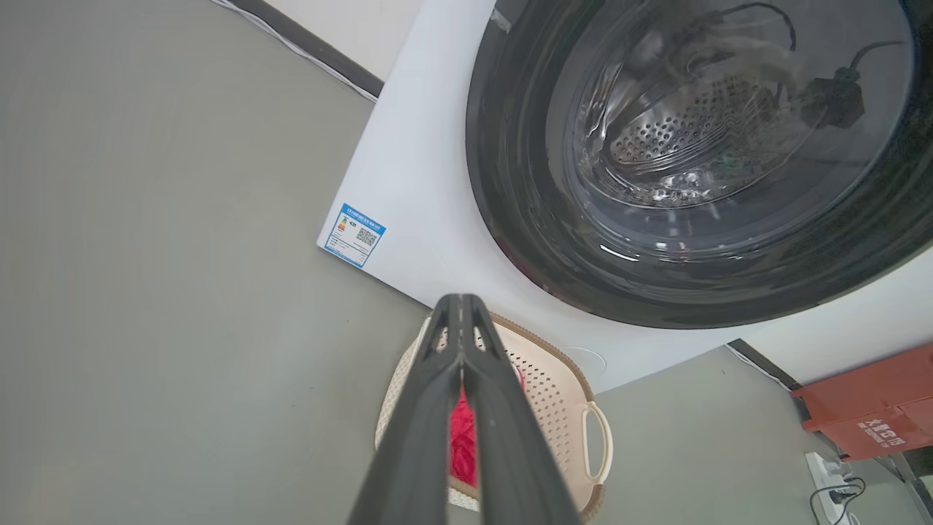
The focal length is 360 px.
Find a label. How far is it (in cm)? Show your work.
Pixel: (358, 232)
Edge pixels: (334, 225), (375, 248)
Apparent span = √((375 − 334)² + (248 − 225)²) = 47 px
Real span ≈ 7.2 cm
Distance = focal length × real span ÷ apparent span = 360 × 7.2 ÷ 47 = 55.1 cm
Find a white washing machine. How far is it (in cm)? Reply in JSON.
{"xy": [639, 168], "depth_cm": 42.1}
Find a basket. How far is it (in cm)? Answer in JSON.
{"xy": [558, 392], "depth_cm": 59.0}
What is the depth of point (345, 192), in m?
0.51
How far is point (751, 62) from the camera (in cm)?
32.7
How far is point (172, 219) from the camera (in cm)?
50.6
